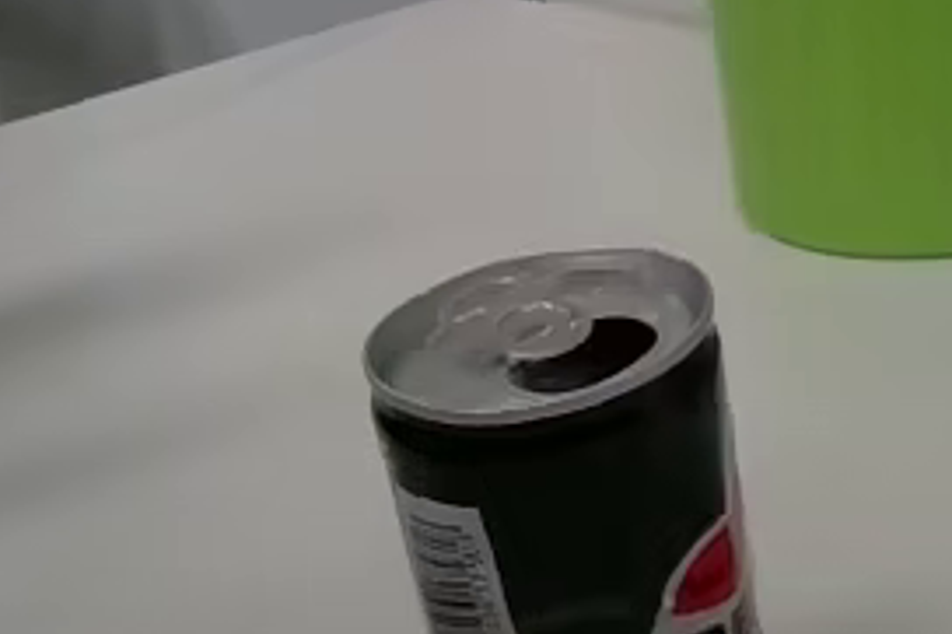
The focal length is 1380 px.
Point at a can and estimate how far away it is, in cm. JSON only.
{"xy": [568, 499], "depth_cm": 18.8}
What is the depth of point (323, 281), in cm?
50.7
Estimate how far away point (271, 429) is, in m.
0.410
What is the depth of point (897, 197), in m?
0.439
